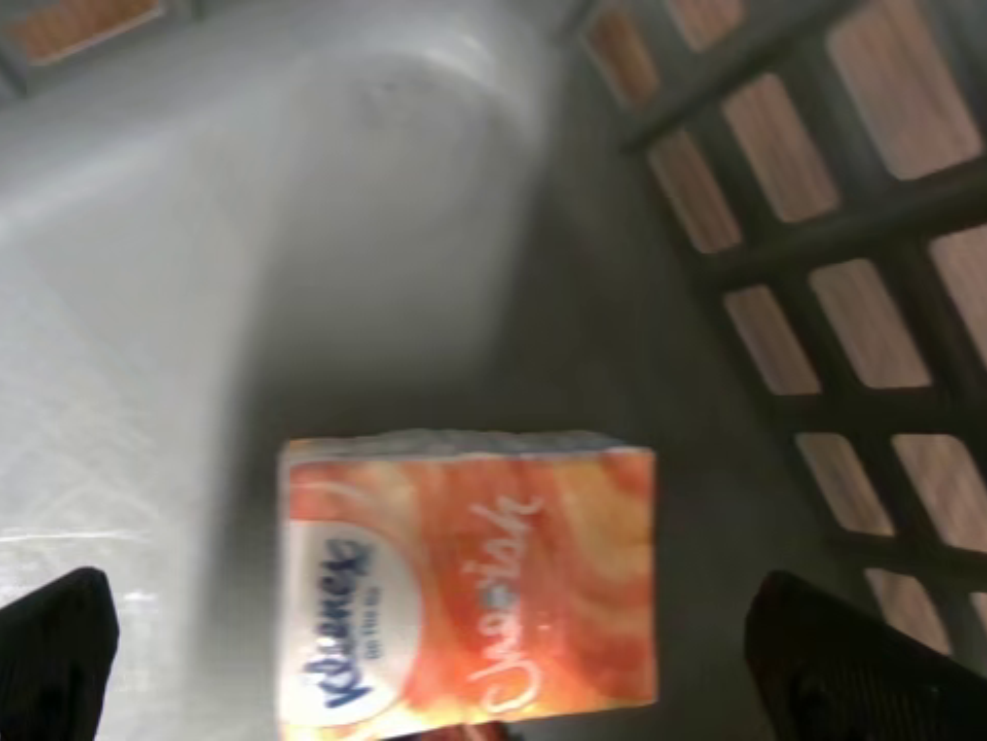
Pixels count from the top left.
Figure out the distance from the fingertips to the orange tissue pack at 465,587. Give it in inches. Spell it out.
one inch
